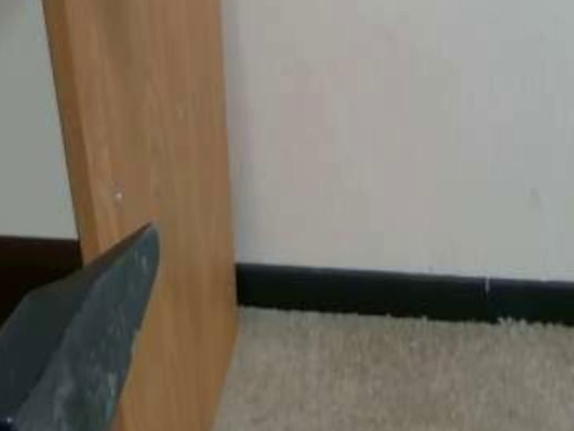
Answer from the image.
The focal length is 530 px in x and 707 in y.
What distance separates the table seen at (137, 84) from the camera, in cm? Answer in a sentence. The distance between the lens and the table seen at (137, 84) is 39.3 centimeters.
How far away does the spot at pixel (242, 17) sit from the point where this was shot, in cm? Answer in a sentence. The spot at pixel (242, 17) lies at roughly 65.6 centimeters from the camera.
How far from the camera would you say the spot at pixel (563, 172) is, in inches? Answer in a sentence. The spot at pixel (563, 172) appears at a camera distance of 27.3 inches.
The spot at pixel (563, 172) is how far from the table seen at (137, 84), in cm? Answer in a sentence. A string stretched from the table seen at (137, 84) to the spot at pixel (563, 172) would measure 57.4 centimeters.
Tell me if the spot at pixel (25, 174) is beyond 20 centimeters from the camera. Yes
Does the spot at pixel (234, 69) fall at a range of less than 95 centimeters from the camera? Yes
